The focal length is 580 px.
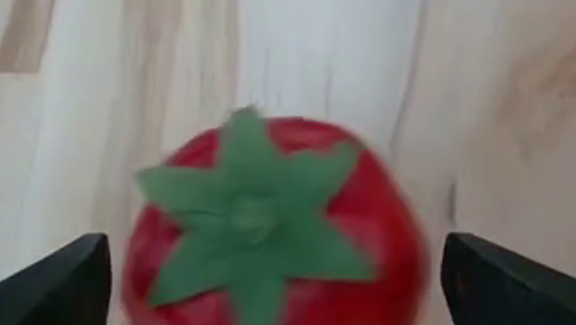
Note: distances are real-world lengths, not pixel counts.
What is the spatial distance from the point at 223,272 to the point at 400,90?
0.091 meters

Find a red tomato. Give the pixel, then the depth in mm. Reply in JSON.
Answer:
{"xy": [271, 265], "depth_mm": 105}

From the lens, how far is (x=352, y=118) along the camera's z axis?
0.569ft

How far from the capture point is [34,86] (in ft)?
0.620

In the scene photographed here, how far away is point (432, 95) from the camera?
0.172 meters

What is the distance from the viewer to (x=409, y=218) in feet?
0.393

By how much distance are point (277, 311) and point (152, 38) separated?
11.6 centimetres

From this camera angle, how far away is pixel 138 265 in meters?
0.113

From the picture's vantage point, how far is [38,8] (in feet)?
0.638

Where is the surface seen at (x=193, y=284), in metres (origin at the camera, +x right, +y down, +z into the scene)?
(-0.018, 0.022, 0.105)

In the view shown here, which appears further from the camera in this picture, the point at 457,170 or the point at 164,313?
the point at 457,170

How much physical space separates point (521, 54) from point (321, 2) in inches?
2.34

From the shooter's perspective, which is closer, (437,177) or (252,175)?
(252,175)

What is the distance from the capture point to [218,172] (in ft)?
0.369

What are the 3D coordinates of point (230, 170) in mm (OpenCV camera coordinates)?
(-11, 2, 112)

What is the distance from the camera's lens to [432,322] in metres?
0.160

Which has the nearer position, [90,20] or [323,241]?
[323,241]
